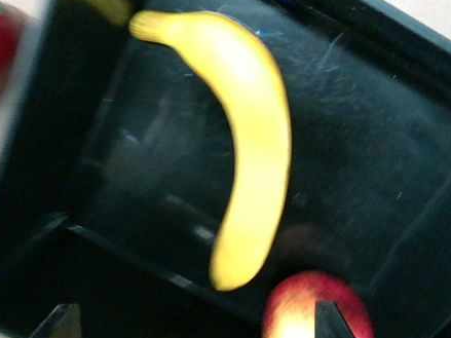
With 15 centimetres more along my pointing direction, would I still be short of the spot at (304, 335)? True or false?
False

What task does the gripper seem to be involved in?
It seems to be picking or placing fruit in a black bin.

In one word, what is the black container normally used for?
Storage

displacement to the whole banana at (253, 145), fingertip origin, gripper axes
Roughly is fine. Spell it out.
Right three centimetres; up six centimetres; forward seven centimetres

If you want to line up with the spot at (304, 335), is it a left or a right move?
Right

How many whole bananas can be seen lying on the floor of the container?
There is one whole banana.

